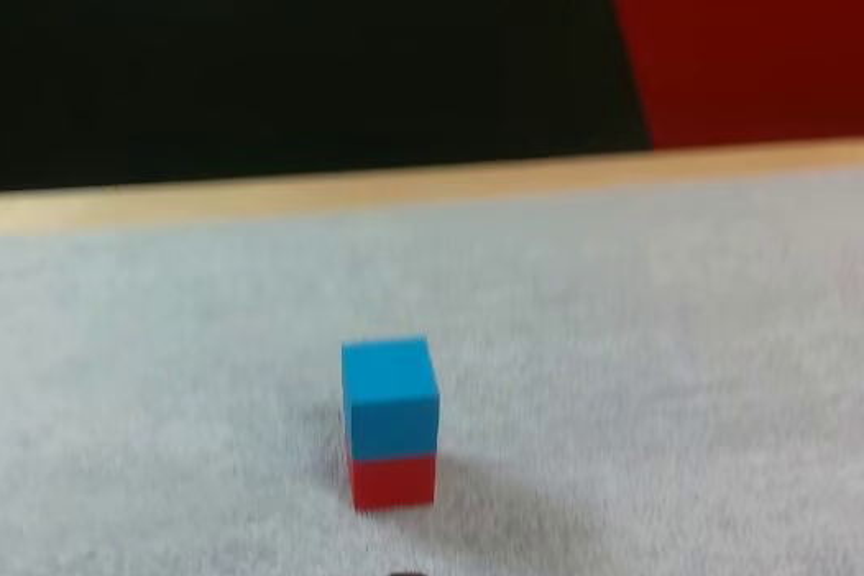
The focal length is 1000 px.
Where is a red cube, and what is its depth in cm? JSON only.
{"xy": [391, 480], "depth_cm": 45.7}
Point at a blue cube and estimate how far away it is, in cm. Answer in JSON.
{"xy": [388, 396], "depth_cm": 42.2}
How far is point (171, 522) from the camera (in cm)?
46.9
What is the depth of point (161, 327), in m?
0.568
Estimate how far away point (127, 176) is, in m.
0.859
